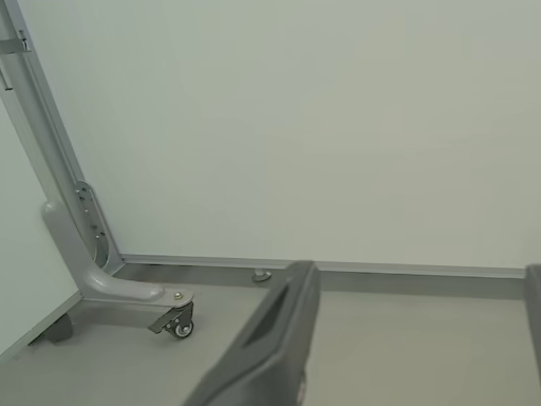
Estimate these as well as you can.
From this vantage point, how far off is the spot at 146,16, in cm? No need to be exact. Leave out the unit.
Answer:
86
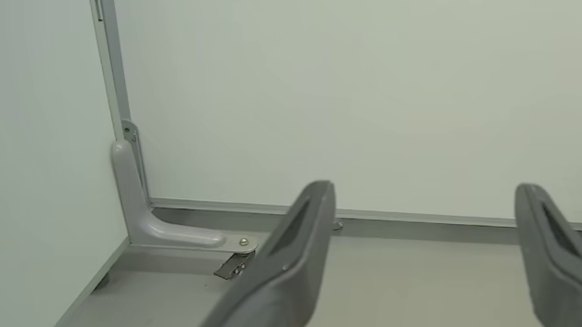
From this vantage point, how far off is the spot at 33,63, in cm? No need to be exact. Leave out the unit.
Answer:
60
